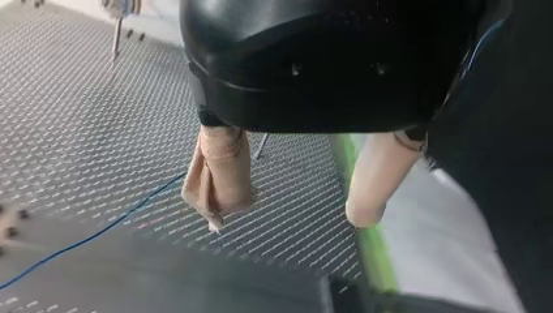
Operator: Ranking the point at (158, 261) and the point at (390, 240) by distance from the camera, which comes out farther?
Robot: The point at (390, 240).
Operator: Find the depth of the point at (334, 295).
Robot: 23.1 inches.
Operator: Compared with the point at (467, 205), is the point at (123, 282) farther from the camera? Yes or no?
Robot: No.
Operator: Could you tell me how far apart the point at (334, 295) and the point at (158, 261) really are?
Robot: 10.1 inches.
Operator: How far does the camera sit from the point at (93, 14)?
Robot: 39.4 inches.
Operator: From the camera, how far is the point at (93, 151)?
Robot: 24.8 inches.
